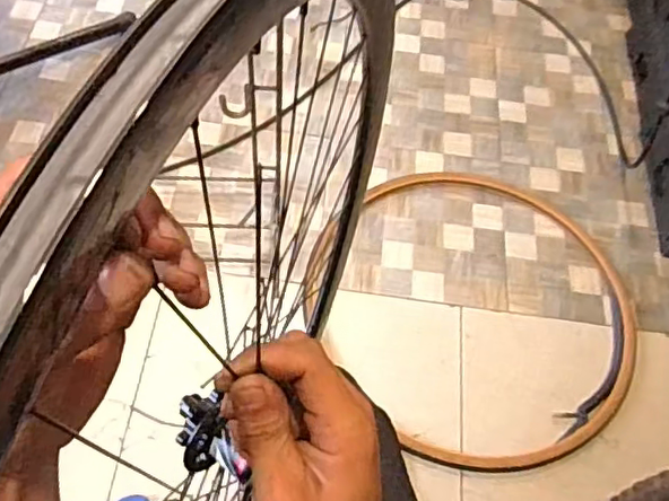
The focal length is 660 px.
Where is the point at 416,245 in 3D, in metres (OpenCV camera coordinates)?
(0.175, -0.011, 1.436)

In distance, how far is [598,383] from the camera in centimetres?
129.1

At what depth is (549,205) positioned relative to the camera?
1.539 m

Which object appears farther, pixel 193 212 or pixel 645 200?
pixel 645 200

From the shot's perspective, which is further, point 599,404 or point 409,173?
point 409,173

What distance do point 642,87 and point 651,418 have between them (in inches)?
34.66

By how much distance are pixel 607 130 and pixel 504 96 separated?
257mm

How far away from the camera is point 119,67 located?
190 mm

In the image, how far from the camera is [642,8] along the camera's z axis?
5.930 feet

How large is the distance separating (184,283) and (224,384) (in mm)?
101

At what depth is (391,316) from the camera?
1343mm

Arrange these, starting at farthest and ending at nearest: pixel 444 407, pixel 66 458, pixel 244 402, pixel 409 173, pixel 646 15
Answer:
pixel 646 15 > pixel 409 173 > pixel 444 407 > pixel 66 458 > pixel 244 402

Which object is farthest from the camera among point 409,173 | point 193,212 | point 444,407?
point 409,173

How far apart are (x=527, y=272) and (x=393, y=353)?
0.355 meters

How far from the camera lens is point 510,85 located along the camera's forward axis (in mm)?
1716

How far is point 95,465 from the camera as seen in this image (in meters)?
1.105

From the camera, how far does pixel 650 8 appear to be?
1759mm

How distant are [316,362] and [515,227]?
4.127ft

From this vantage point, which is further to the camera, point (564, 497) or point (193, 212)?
point (193, 212)

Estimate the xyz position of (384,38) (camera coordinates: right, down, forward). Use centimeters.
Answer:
(3.8, -16.3, 51.3)

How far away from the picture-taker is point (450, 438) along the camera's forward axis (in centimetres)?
122.3

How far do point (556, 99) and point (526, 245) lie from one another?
454mm

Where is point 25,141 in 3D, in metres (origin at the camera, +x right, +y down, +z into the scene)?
(-0.698, -0.246, 1.464)
